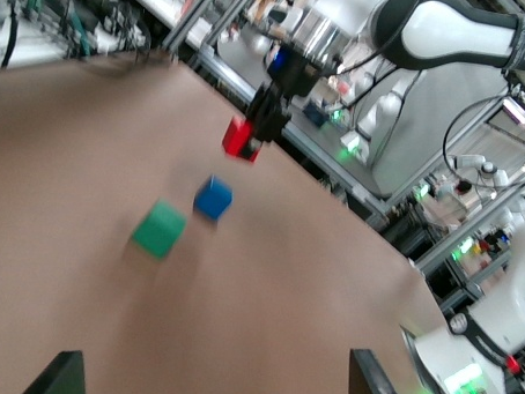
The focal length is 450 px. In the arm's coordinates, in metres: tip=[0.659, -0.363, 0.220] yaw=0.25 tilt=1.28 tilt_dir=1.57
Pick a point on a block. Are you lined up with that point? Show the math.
Block: pixel (156, 235)
Spot straight below the gripper: below the image
Offset right in the image: about 0.035 m
Offset up in the image: about 0.374 m
Image right, in the arm's axes = (cos(yaw), sin(yaw)) = (cos(0.25), sin(0.25)) = (0.969, 0.247)
Image up, in the arm's axes = (-sin(yaw), cos(yaw)) = (-0.247, 0.969)
Move = offset right * image right + offset up * image up = 0.035 * (0.969, 0.247) + 0.374 * (-0.247, 0.969) = (-0.058, 0.371) m
Goal = tip + move = (0.659, -0.363) + (-0.058, 0.371) = (0.601, 0.008) m
Length of the move = sqrt((-0.058)^2 + 0.371^2) = 0.376 m
Lined up (within 0.02 m)? 0.376 >= 0.02, so no
